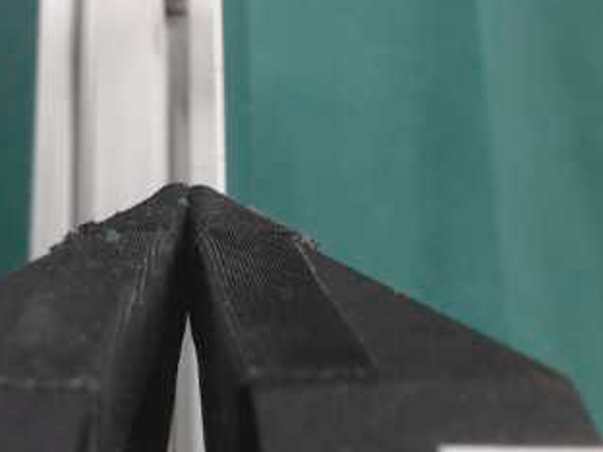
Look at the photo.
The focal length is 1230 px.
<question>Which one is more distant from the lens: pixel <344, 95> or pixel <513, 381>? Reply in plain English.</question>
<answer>Looking at pixel <344, 95> and pixel <513, 381>, the one further back is pixel <344, 95>.</answer>
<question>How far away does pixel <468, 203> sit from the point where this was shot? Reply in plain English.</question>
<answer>Along the camera's viewing axis, pixel <468, 203> is 0.390 meters out.</answer>
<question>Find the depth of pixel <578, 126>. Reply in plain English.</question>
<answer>From where the picture was taken, pixel <578, 126> is about 0.404 meters away.</answer>
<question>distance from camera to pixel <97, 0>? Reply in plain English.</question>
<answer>The distance between the lens and pixel <97, 0> is 0.398 meters.</answer>
